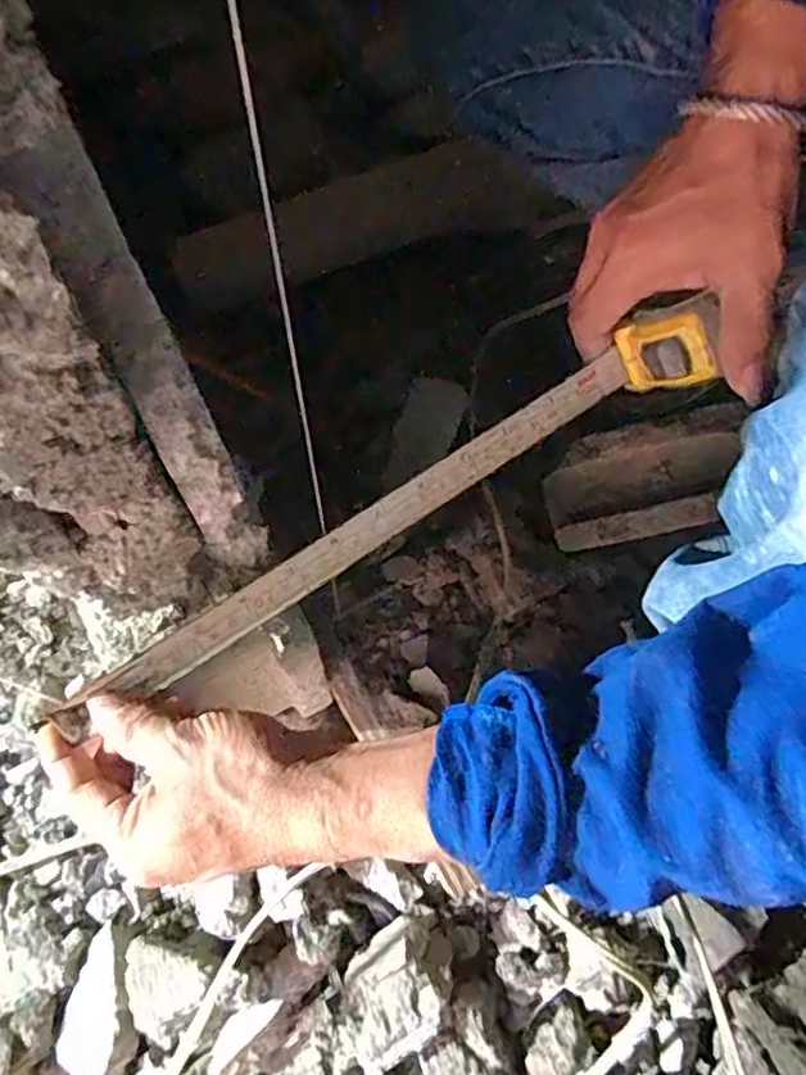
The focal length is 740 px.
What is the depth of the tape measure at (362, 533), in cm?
34.7
